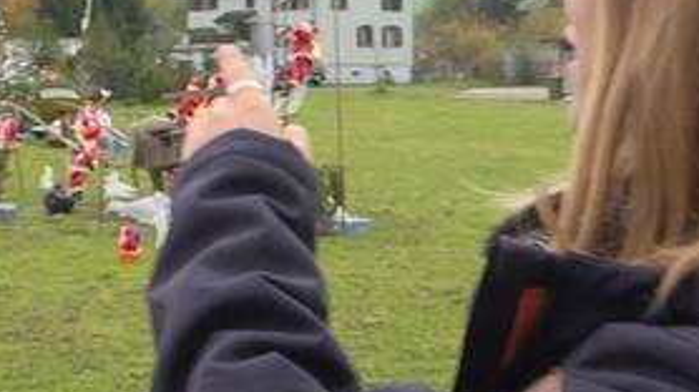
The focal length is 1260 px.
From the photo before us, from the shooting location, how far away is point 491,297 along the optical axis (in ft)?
3.33

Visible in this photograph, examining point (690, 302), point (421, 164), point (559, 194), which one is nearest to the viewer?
point (690, 302)

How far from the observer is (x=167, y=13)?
50506 millimetres

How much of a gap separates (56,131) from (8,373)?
219 inches

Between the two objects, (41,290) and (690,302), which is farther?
(41,290)

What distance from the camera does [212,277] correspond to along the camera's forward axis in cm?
107

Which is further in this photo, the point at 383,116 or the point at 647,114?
the point at 383,116

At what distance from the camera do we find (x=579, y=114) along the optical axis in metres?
1.10

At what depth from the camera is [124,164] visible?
15524mm

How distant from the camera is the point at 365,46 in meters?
53.0

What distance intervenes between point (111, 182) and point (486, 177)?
582cm

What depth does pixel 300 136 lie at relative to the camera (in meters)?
1.28

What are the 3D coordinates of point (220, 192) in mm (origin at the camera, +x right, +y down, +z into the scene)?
(-116, -3, 1122)

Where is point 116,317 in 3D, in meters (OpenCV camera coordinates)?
(-1.38, 0.72, 7.42)

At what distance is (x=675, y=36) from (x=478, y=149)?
19223 mm

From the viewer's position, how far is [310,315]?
1.08 meters

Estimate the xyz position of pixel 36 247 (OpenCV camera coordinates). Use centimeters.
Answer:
(-249, 41, 989)

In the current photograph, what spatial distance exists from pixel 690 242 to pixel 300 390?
1.06ft

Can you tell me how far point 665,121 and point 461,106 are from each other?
107 ft

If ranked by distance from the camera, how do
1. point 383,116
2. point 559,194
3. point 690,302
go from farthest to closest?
point 383,116
point 559,194
point 690,302

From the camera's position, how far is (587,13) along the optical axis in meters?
1.12

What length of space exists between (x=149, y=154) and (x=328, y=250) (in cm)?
214
